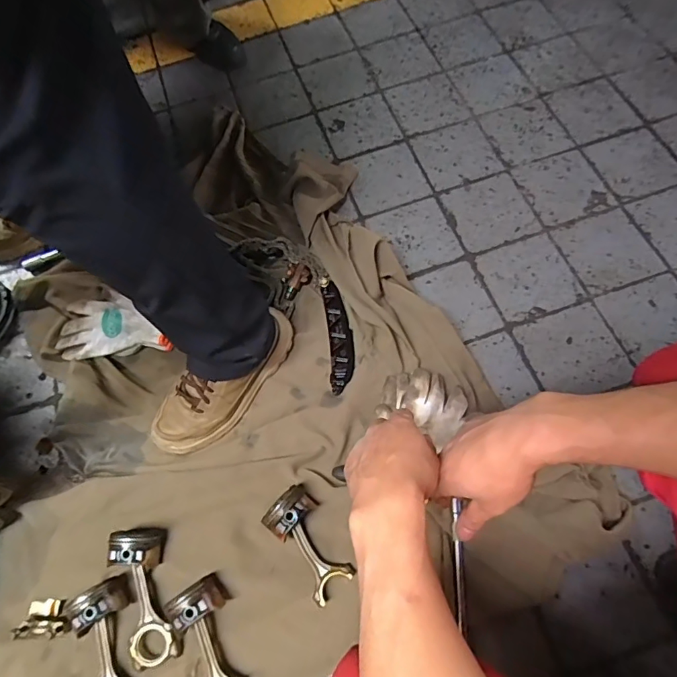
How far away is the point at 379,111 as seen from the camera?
96.8 centimetres

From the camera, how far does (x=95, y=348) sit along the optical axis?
78.6 centimetres

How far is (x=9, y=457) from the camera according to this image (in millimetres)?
744

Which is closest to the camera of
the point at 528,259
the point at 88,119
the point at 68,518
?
the point at 88,119

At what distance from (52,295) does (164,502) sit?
16.76 inches

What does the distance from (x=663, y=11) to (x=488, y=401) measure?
2.750 ft

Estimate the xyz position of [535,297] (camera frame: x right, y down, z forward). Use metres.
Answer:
(0.333, -0.070, 0.789)

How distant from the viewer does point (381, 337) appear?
767 millimetres

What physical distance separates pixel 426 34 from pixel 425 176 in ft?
1.143

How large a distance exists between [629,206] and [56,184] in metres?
0.874

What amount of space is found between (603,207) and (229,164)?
69.2 cm

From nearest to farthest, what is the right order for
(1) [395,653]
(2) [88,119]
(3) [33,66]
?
(1) [395,653] < (3) [33,66] < (2) [88,119]

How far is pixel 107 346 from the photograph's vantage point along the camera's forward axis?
789 mm

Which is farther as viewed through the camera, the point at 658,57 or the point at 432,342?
the point at 658,57

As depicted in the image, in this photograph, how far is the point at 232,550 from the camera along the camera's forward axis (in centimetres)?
66.5

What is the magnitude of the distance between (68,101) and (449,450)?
1.519ft

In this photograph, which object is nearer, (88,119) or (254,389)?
(88,119)

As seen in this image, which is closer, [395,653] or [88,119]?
[395,653]

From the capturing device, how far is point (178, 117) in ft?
3.278

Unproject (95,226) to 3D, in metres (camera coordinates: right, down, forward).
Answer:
(-0.243, -0.112, 0.466)

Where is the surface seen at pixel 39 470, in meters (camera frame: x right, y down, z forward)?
(-0.473, 0.209, 0.740)

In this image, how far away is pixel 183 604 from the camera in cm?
60.0

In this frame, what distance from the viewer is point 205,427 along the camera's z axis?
72.0 centimetres
